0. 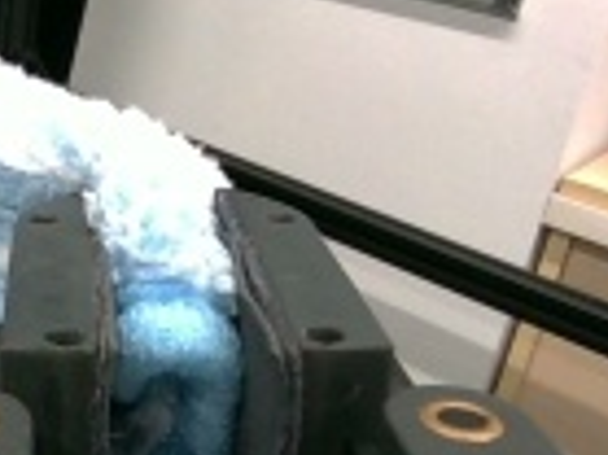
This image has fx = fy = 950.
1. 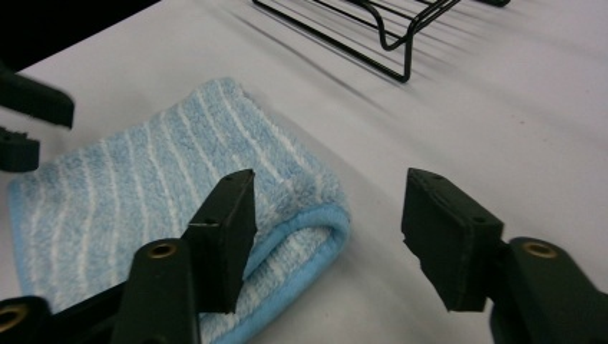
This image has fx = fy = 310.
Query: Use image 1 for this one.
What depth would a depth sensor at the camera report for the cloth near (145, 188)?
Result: 17 centimetres
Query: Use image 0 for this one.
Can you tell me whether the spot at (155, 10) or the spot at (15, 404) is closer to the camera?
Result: the spot at (15, 404)
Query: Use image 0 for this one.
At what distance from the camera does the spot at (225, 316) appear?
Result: 9 centimetres
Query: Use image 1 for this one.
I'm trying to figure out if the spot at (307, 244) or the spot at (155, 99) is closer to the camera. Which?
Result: the spot at (307, 244)
